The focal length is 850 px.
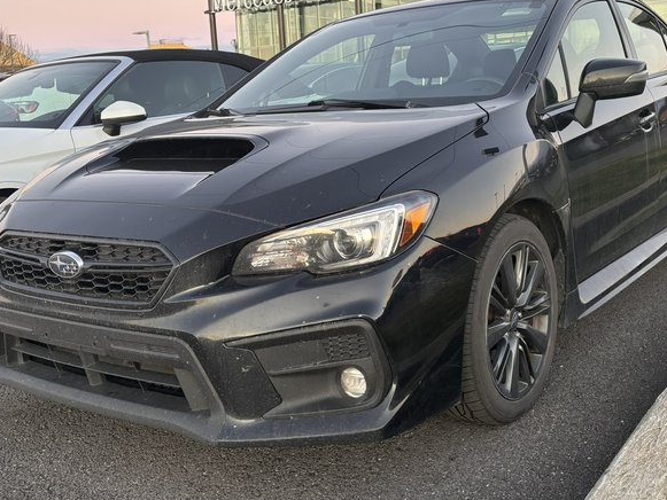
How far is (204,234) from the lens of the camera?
2451mm

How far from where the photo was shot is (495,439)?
2.88m

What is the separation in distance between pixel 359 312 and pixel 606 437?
1.08 m

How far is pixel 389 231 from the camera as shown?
2441mm

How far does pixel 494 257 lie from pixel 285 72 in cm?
177

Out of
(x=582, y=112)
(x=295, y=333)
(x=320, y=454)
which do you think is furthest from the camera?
(x=582, y=112)

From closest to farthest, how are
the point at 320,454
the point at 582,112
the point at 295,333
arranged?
the point at 295,333 < the point at 320,454 < the point at 582,112

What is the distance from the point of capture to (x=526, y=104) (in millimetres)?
3139

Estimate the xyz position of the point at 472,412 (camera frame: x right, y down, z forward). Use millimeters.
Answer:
(451, 526, 2774)

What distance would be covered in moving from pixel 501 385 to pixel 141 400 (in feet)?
3.83

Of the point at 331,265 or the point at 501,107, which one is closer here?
the point at 331,265

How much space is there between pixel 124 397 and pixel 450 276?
1.04 m

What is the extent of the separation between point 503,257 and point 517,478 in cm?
69

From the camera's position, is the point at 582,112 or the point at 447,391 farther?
the point at 582,112

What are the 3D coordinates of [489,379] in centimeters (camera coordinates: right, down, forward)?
(50, 41, 274)

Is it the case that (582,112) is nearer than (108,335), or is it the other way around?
(108,335)

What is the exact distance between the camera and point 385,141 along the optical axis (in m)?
2.76

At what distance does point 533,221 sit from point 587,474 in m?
0.89

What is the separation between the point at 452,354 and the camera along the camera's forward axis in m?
2.58

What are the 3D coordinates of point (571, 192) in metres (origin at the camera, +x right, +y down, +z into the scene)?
(0.90, -0.22, 3.22)

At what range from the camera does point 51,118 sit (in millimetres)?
5150

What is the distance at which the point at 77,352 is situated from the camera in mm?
2647

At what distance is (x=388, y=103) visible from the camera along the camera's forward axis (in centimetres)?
338
